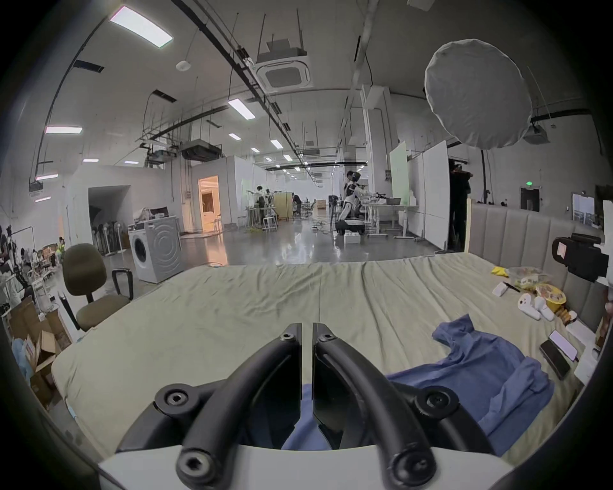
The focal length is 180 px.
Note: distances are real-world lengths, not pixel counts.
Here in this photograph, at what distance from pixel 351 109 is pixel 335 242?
18.132 ft

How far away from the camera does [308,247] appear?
3.70 meters

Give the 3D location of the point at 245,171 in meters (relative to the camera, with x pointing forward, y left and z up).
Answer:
(6.984, 2.590, 3.122)

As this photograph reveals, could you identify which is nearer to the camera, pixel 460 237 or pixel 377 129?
pixel 460 237

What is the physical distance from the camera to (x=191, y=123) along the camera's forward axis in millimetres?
5117

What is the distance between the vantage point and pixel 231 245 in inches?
171.19

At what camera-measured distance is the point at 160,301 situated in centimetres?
63.0

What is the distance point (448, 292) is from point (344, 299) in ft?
1.45

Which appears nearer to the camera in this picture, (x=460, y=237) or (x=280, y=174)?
(x=460, y=237)

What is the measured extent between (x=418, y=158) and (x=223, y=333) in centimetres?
414.2

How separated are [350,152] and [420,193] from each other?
459.8cm

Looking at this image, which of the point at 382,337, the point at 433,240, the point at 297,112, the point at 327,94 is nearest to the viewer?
the point at 382,337

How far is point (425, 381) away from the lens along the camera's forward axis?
0.26 meters

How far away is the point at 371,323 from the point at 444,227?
2.77m

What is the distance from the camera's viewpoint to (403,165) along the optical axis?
342.7 centimetres

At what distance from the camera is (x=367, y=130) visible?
5311 millimetres

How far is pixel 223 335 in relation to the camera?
46.4cm

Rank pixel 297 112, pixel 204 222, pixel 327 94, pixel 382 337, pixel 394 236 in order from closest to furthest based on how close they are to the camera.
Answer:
1. pixel 382 337
2. pixel 394 236
3. pixel 327 94
4. pixel 297 112
5. pixel 204 222

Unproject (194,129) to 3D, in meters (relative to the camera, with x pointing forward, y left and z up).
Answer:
(5.281, 4.397, 4.557)

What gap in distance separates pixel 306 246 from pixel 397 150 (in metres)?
3.10

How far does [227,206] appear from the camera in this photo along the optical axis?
6.72 meters

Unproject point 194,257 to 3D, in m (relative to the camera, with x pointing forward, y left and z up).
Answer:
(3.555, 2.506, -0.255)

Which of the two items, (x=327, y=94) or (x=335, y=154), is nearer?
(x=327, y=94)
